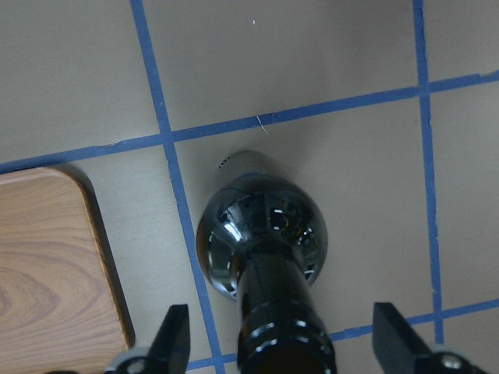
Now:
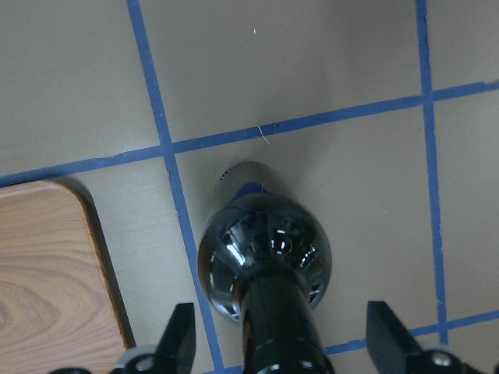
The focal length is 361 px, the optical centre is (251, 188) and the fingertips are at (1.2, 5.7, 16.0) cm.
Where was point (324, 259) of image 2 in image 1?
[320, 240]
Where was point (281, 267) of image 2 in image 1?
[277, 241]
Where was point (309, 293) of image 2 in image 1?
[304, 271]
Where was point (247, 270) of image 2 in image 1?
[244, 245]
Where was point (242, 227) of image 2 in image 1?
[239, 207]
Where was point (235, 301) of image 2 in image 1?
[233, 278]
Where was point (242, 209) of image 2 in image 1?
[240, 190]
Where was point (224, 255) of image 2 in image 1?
[222, 234]
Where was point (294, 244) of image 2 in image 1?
[291, 222]
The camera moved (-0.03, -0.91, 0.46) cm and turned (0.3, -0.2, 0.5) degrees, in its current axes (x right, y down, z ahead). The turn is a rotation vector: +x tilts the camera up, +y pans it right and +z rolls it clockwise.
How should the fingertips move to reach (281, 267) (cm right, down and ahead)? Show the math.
Same point in image 1: (277, 241)
Lens distortion: small
Without the rotation = (277, 241) rotated by (-0.3, 0.2, -0.5) degrees = (279, 243)
Parallax in y = 243 - 267 = -24 px
Pixels from centre = 243 - 188 = 55 px
Depth = (focal length * move down - pixels from centre * move ahead) / parallax = (361 * (-0.91) - 55 * 0.46) / (-24) = (-328.51 - 25.3) / (-24) = -353.81 / (-24) = 14.7 cm
Right of the camera = (x - centre x) * depth / focal length = (281 - 251) * 14.7 / 361 = 1.2 cm
Down from the camera = (y - centre y) * depth / focal length = (267 - 188) * 14.7 / 361 = 3.2 cm
From the fingertips = (right, down, depth) - fingertips = (1.2, 3.2, 14.7) - (1.2, 5.7, 16.0) = (0.0, -2.5, -1.3) cm
Would closing now pinch that exact spot? no
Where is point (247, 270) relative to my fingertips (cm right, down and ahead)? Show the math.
Same point in image 1: (244, 245)
Lens distortion: small
Without the rotation = (244, 245) rotated by (-0.3, 0.2, -0.5) degrees = (246, 247)
Parallax in y = 247 - 270 = -23 px
Pixels from centre = 247 - 188 = 59 px
Depth = (focal length * move down - pixels from centre * move ahead) / parallax = (361 * (-0.91) - 59 * 0.46) / (-23) = (-328.51 - 27.14) / (-23) = -355.65 / (-23) = 15.5 cm
Right of the camera = (x - centre x) * depth / focal length = (247 - 251) * 15.5 / 361 = -0.2 cm
Down from the camera = (y - centre y) * depth / focal length = (270 - 188) * 15.5 / 361 = 3.5 cm
From the fingertips = (right, down, depth) - fingertips = (-0.2, 3.5, 15.5) - (1.2, 5.7, 16.0) = (-1.4, -2.2, -0.5) cm
Would closing now pinch that exact spot? no
